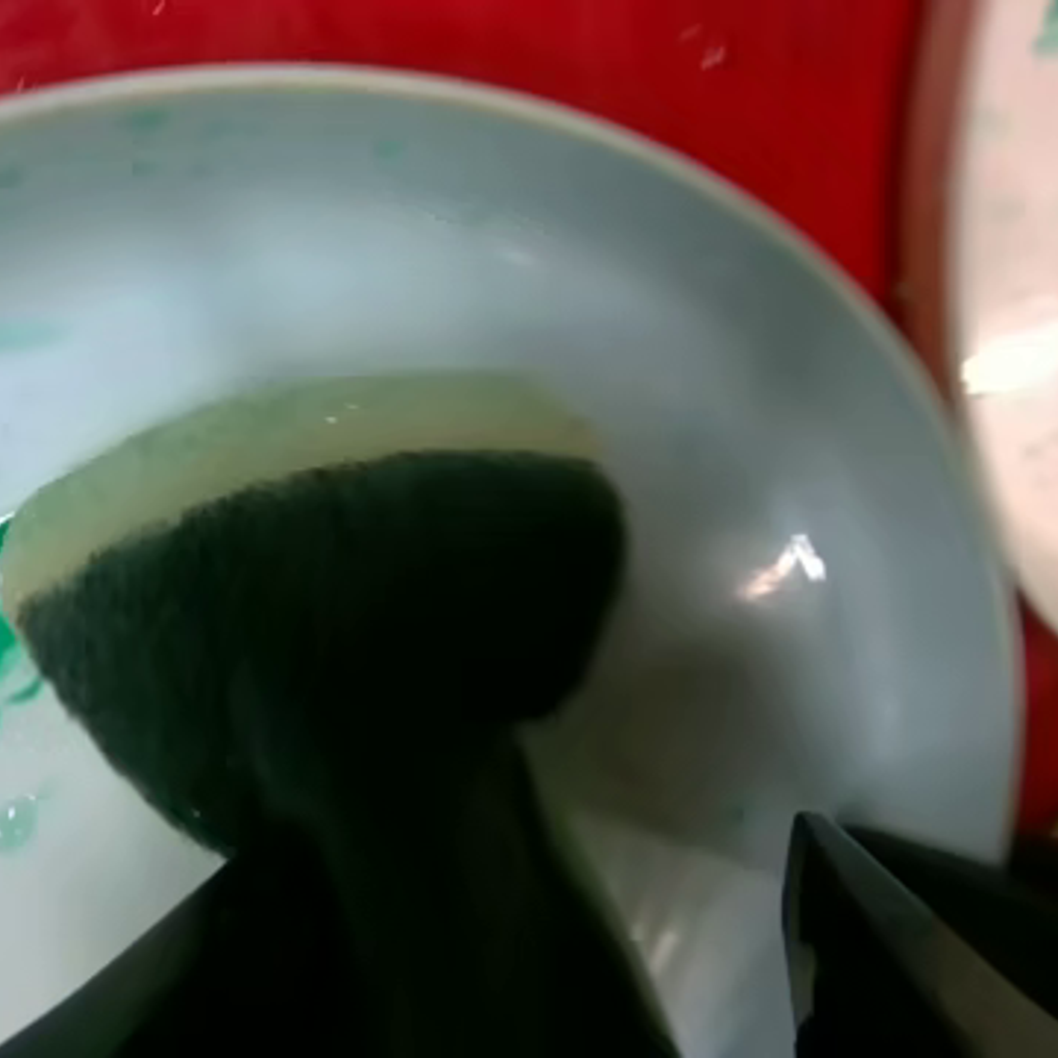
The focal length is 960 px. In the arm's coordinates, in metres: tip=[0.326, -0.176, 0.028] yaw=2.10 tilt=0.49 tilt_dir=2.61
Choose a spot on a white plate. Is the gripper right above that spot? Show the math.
White plate: pixel (116, 248)
Where the gripper would land: (537, 856)
Offset right in the picture: about -0.034 m
Offset up in the picture: about 0.059 m
Picture right, in the arm's axes = (cos(yaw), sin(yaw)) = (cos(2.10), sin(2.10)) = (-0.505, 0.863)
Picture up, in the arm's axes = (-sin(yaw), cos(yaw)) = (-0.863, -0.505)
Move = offset right * picture right + offset up * picture up = -0.034 * (-0.505, 0.863) + 0.059 * (-0.863, -0.505) = (-0.034, -0.059) m
Goal = tip + move = (0.326, -0.176) + (-0.034, -0.059) = (0.292, -0.235) m
Length of the move = sqrt((-0.034)^2 + (-0.059)^2) = 0.068 m
Lined up (within 0.02 m)? 0.068 >= 0.02, so no
